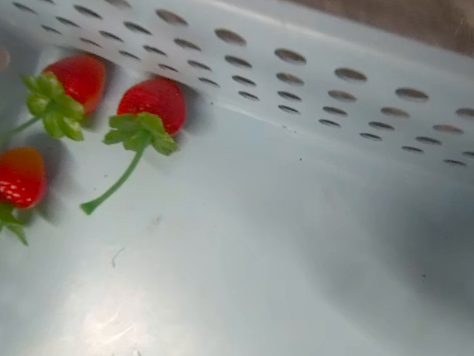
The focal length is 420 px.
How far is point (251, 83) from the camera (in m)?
0.131
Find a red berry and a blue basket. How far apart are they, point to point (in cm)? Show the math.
Red berry: pixel (12, 179), depth ≈ 15.4 cm
Blue basket: pixel (415, 226), depth ≈ 16.5 cm
Gap in the image plane ≈ 15.2 cm
Depth gap = 16.5 - 15.4 = 1.1 cm
Total distance = √(gap in the image plane² + depth gap²) = √(15.2² + 1.1²) = 15.2 cm
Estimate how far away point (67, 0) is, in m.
0.117
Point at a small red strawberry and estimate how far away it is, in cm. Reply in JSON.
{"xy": [149, 120], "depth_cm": 14.7}
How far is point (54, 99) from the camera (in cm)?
15.6
